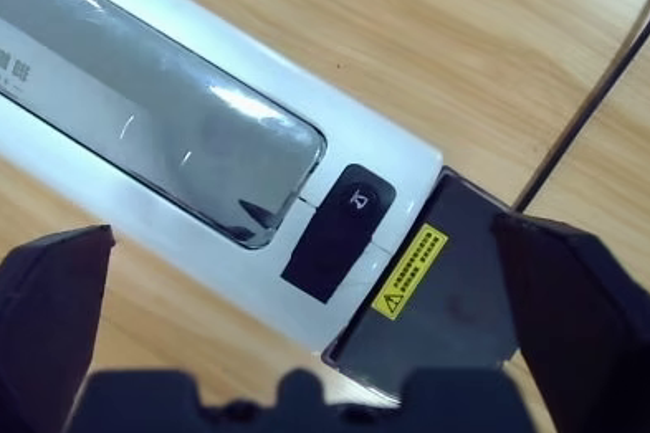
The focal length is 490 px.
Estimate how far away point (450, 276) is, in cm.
22.1
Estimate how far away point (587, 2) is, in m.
0.382
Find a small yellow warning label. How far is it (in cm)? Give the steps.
Pixel: (425, 247)
Opposite edges: (382, 314), (437, 229)
Span in pixels = sqrt((437 - 382)**2 + (314 - 229)**2) = 101 px
Actual span ~ 4.6 cm
Depth = focal length * actual span / span in pixels = 490 * 4.6 / 101 = 22.3 cm
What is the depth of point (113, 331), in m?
0.399
